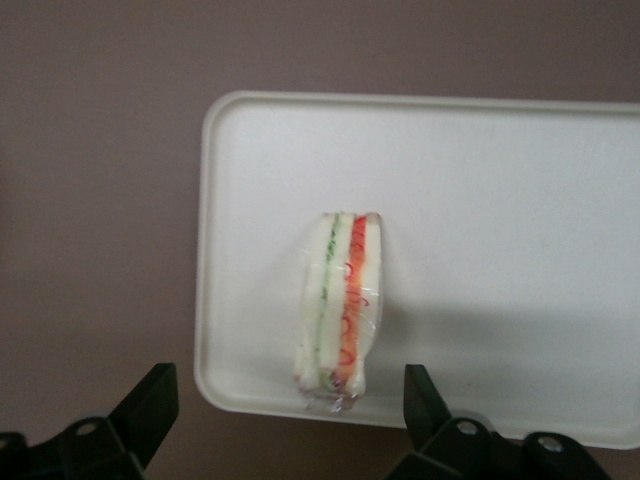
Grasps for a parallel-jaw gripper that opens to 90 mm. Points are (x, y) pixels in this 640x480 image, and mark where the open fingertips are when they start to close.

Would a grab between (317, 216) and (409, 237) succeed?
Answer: No

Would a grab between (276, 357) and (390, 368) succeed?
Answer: Yes

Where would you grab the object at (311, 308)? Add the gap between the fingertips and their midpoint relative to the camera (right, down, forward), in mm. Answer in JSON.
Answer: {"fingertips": [[280, 307], [397, 330]], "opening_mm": 77, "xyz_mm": [10, 48, 253]}

